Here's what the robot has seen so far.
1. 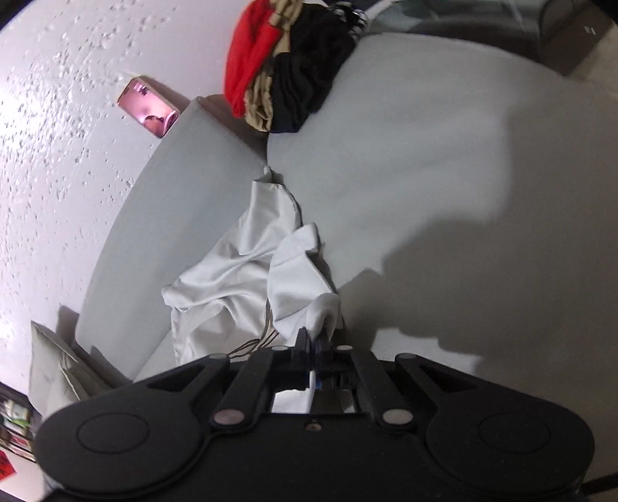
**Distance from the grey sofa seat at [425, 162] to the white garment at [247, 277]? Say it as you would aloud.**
Three hundred six millimetres.

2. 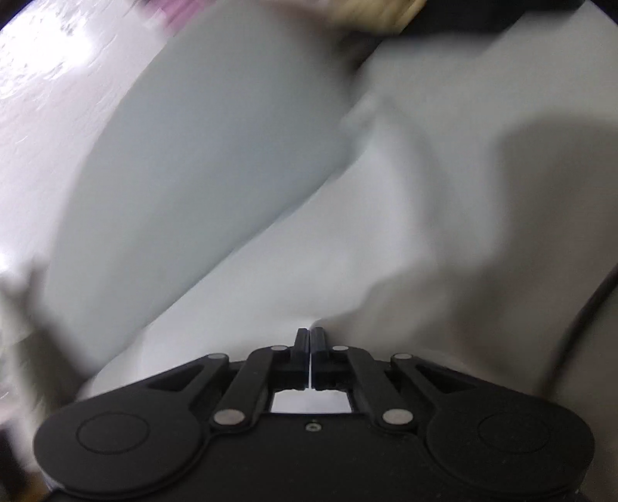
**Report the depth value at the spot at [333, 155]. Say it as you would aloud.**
Two hundred twenty-seven millimetres.

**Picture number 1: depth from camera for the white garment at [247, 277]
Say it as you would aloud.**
Four hundred fourteen millimetres.

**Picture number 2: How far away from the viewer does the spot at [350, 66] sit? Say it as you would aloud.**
Two hundred forty-five millimetres.

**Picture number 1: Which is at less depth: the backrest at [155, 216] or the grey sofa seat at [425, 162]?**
The grey sofa seat.

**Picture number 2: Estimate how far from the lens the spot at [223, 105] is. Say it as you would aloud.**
Two hundred sixty-two millimetres.

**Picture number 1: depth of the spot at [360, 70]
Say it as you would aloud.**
Two hundred seventy-six millimetres.

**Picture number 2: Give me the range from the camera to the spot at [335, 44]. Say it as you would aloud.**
Two hundred thirty-seven millimetres.

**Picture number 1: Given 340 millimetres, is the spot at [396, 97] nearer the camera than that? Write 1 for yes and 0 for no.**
1

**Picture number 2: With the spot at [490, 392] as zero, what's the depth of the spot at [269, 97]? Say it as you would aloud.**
One hundred ninety-five millimetres.

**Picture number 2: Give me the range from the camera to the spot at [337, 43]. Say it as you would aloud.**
Two hundred thirty-six millimetres.

